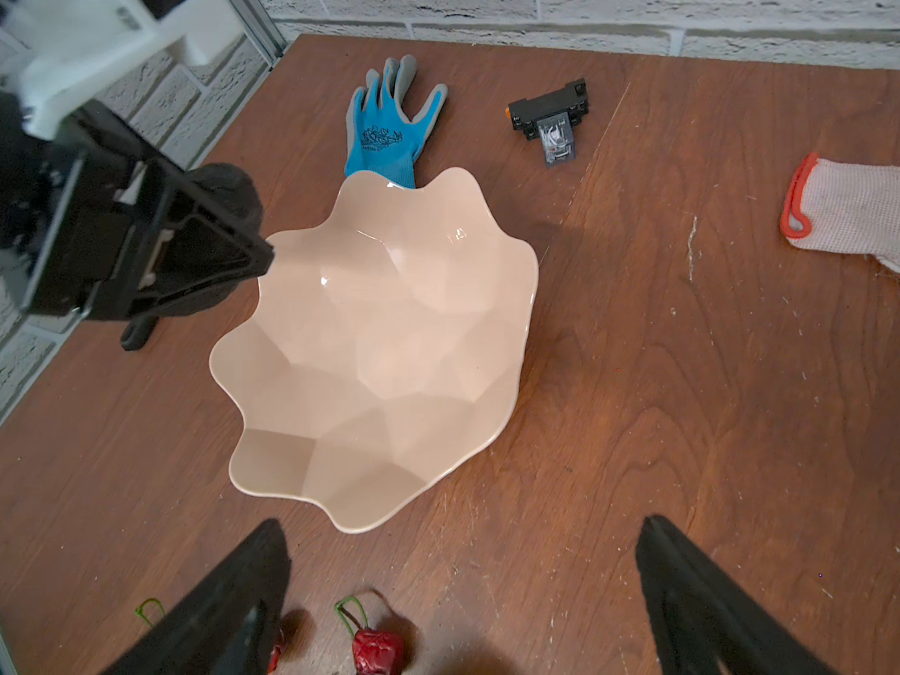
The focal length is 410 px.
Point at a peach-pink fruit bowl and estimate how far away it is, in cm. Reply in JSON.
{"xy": [383, 343], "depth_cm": 34.6}
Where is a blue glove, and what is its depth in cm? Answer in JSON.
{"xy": [389, 125], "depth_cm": 45.3}
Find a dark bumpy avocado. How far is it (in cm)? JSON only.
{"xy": [234, 197], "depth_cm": 21.3}
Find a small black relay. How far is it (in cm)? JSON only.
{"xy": [552, 119], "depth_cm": 36.6}
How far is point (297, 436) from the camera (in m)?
0.295
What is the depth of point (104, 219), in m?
0.162
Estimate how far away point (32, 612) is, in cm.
35.9
